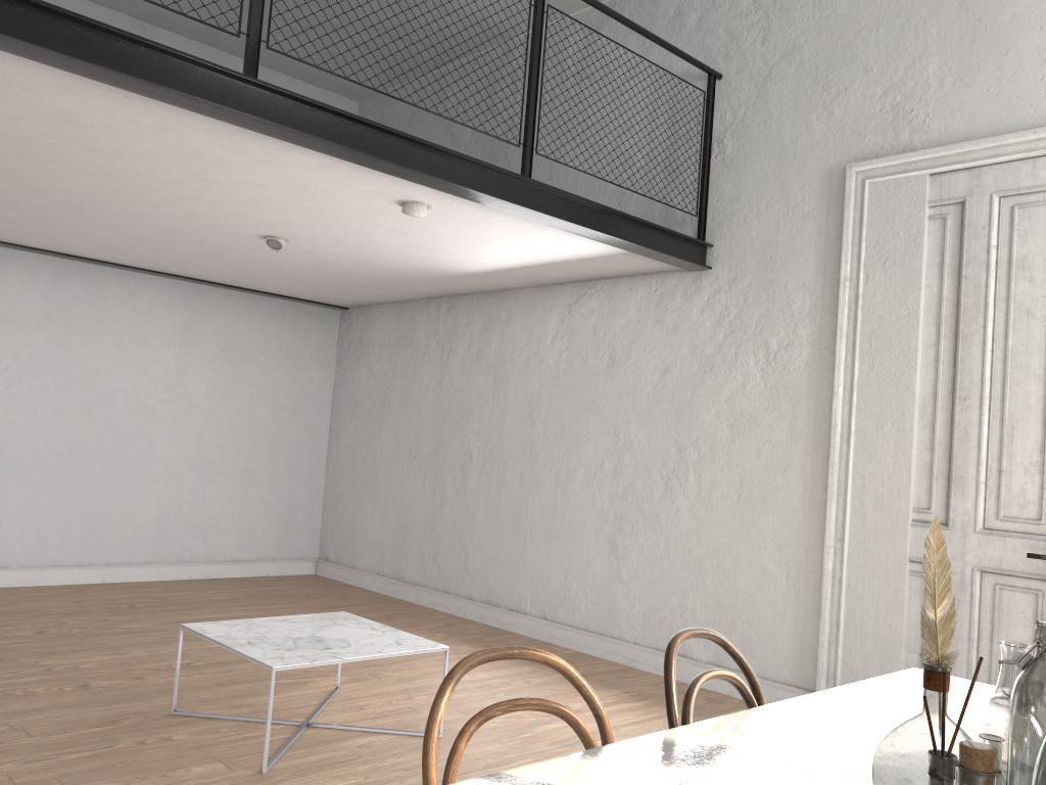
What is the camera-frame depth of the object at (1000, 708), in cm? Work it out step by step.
Opposite edges: (1022, 643), (998, 771)
True span parallel to the image plane ≈ 23.4 cm
Span in the image = √((1022 - 998)² + (771 - 643)²) = 130 px
Focal length ≈ 910 px
Distance from the camera = focal length × true span / span in the image = 910 × 23.4 / 130 = 163.8 cm
